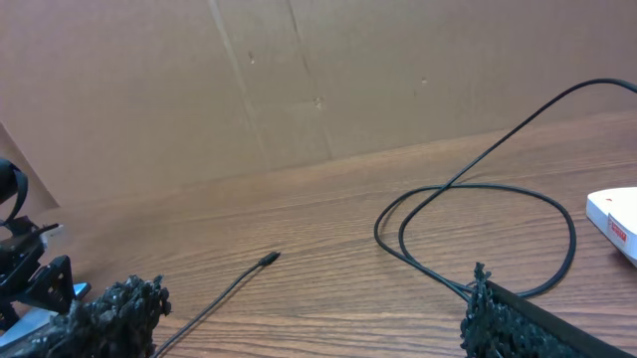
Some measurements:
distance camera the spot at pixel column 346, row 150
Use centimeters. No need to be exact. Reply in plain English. The depth of the spot at pixel column 346, row 150 is 65 centimeters.
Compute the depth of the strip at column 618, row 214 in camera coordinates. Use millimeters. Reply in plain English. From the viewpoint of this photo, the strip at column 618, row 214 is 281 millimeters away.
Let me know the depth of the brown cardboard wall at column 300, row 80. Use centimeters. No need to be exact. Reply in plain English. From the lens, the brown cardboard wall at column 300, row 80 is about 60 centimeters away.
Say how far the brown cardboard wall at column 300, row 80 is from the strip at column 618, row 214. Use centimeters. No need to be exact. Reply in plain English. distance from the brown cardboard wall at column 300, row 80 to the strip at column 618, row 214 is roughly 49 centimeters
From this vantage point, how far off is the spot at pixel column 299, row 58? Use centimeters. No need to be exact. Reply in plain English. The spot at pixel column 299, row 58 sits 59 centimeters from the camera.
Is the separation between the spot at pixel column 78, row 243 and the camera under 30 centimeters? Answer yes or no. no
